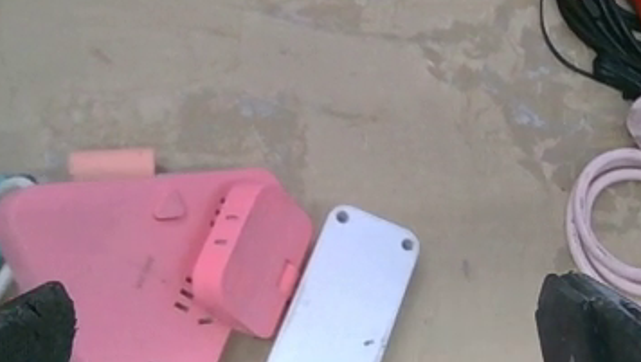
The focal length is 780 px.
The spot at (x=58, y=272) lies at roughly 32.7 centimeters from the camera.
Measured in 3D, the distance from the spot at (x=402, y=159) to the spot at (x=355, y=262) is 8.5 centimeters.
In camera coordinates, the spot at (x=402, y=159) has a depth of 44.7 centimeters.
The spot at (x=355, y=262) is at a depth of 38.6 centimeters.
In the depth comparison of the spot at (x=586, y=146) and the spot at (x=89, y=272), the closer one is the spot at (x=89, y=272).
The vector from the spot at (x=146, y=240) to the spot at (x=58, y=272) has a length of 4.1 centimeters.
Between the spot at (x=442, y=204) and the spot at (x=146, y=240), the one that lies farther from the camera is the spot at (x=442, y=204).
